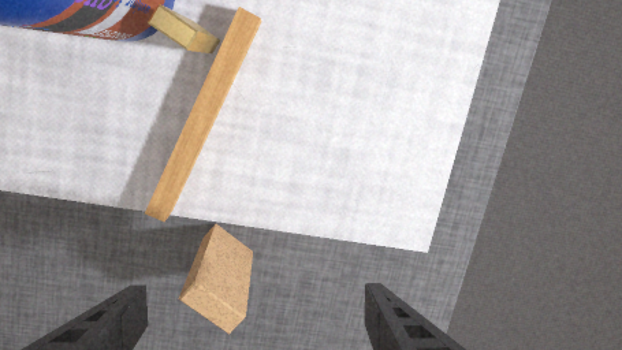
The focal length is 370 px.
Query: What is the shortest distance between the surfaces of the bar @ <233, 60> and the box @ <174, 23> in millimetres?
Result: 3
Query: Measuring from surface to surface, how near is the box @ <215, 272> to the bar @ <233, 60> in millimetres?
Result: 22
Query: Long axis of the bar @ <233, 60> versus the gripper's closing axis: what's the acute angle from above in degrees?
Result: 63
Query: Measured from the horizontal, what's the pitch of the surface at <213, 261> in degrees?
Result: 90
